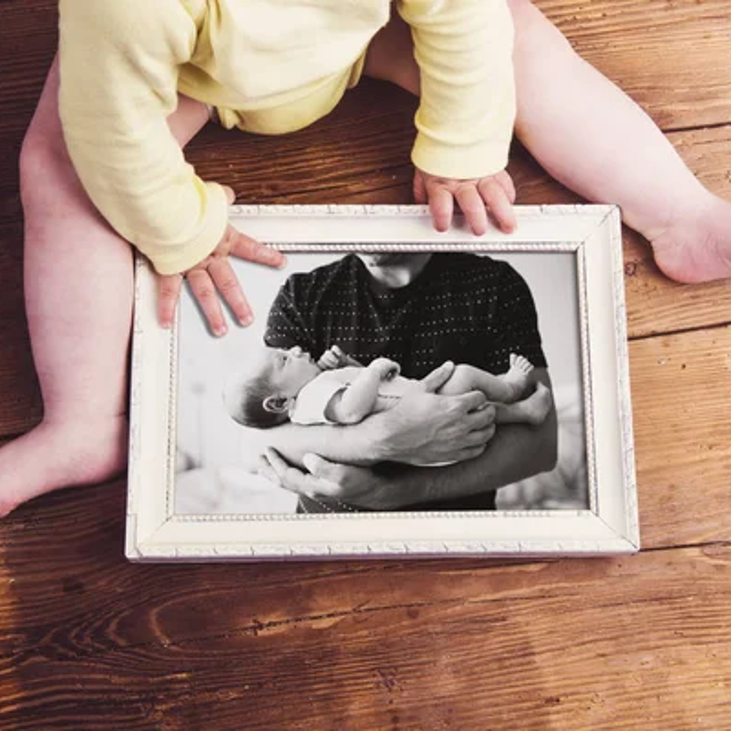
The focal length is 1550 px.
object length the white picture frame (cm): 30.5
